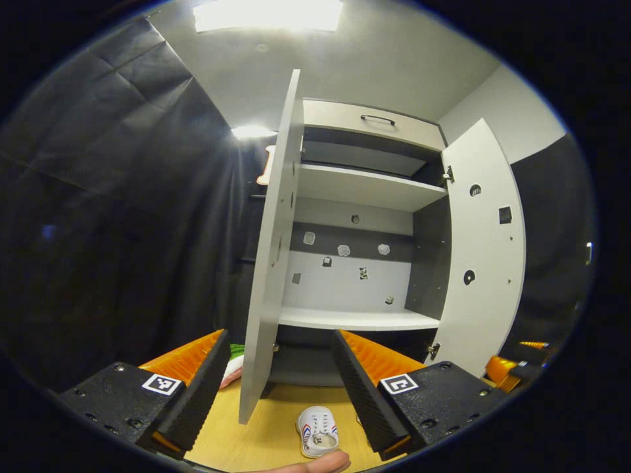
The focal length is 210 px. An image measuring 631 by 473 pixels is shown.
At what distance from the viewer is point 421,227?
2.519 ft

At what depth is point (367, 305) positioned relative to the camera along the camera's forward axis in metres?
0.787

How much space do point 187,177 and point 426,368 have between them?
958mm

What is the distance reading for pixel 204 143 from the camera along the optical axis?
807 mm

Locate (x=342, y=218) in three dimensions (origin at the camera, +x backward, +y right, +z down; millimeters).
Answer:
(-832, 108, -81)

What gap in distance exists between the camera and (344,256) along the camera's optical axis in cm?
81.1

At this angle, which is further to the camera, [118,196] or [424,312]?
[424,312]

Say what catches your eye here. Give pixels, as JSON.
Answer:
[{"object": "small white shoe", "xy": [319, 430]}, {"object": "open shoe cabinet", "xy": [360, 320]}]

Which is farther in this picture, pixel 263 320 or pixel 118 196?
pixel 118 196

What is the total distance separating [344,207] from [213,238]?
0.674 m

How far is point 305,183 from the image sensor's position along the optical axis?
2.259ft

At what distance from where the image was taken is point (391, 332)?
0.721 meters

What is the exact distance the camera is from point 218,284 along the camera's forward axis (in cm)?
99.4

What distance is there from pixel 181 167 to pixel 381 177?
743mm

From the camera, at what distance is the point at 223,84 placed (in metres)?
0.737

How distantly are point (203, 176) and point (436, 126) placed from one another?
1.060m

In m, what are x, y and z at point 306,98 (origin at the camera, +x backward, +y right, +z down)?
(-0.583, -0.006, -0.546)

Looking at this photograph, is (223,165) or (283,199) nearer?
(283,199)
